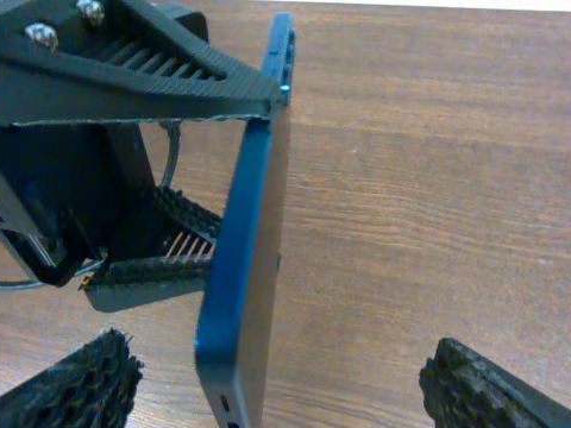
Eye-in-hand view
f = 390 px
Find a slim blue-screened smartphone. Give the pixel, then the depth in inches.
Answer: (253, 238), 3.2 inches
